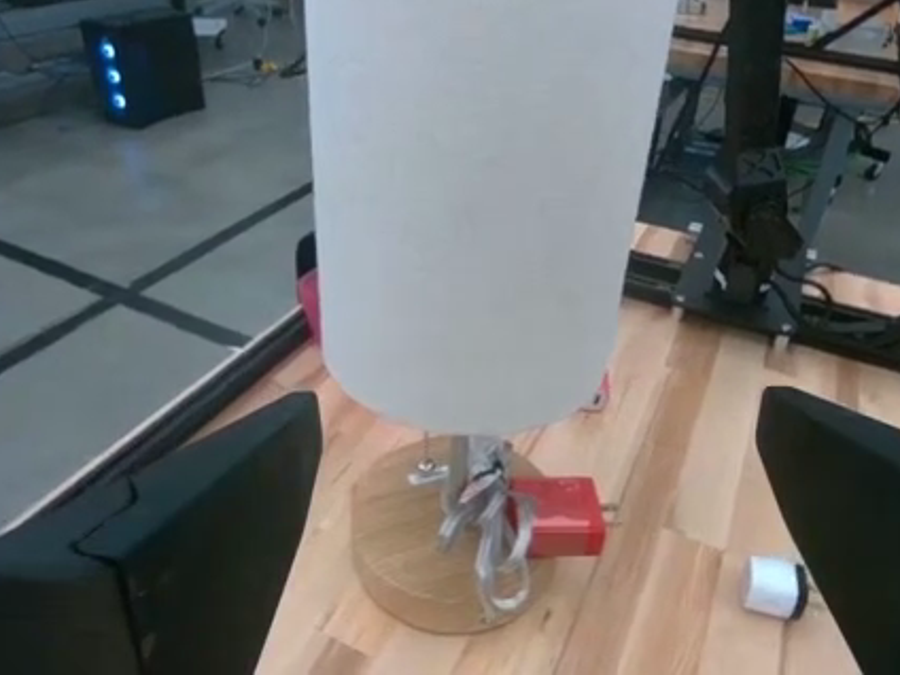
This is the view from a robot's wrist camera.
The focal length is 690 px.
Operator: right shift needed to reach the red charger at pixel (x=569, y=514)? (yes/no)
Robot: Yes.
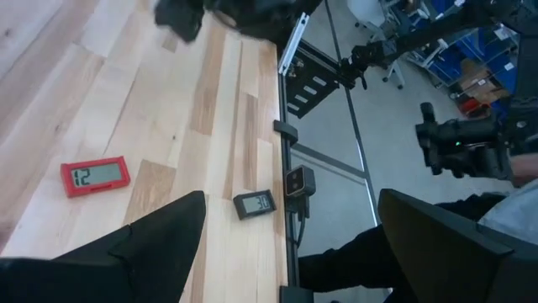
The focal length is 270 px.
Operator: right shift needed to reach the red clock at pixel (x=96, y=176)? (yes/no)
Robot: No.
